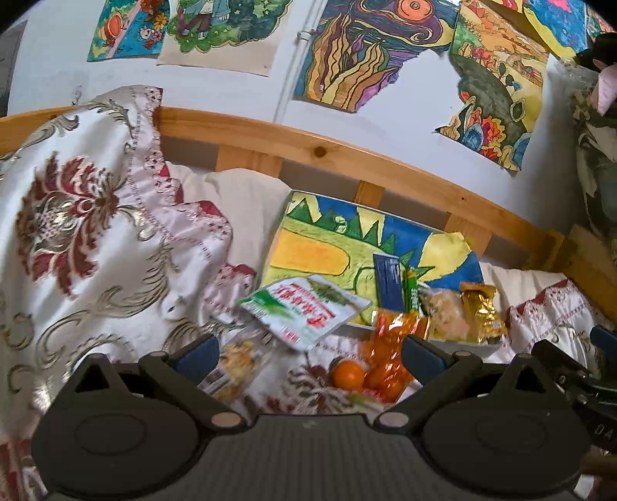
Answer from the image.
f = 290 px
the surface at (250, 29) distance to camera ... 15.7 inches.
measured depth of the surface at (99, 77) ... 16.7 inches.
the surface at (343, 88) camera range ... 18.1 inches.
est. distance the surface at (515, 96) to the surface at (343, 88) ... 15.4 inches.
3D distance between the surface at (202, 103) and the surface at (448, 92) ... 19.5 inches.
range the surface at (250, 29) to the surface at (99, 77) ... 15.4 inches.
